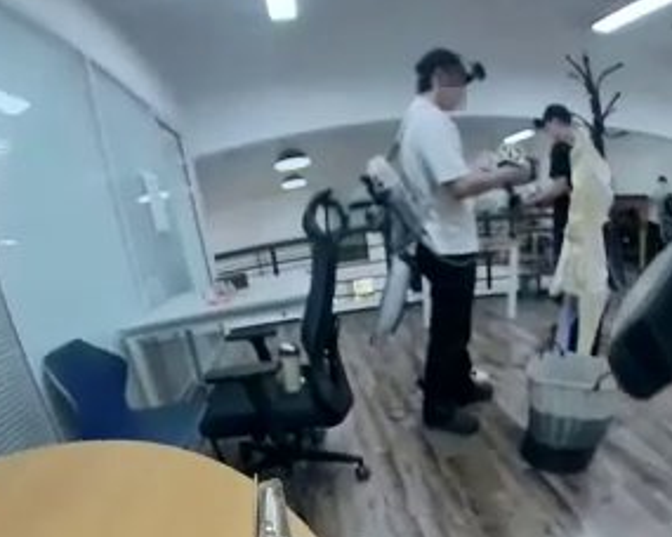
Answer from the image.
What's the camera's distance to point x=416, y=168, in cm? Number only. 159.0
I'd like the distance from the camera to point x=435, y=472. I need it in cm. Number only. 138.0
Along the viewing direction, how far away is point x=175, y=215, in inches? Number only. 115.5
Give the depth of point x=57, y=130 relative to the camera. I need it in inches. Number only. 54.7
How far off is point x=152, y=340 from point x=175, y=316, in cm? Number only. 29.0
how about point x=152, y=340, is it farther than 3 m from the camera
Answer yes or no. no
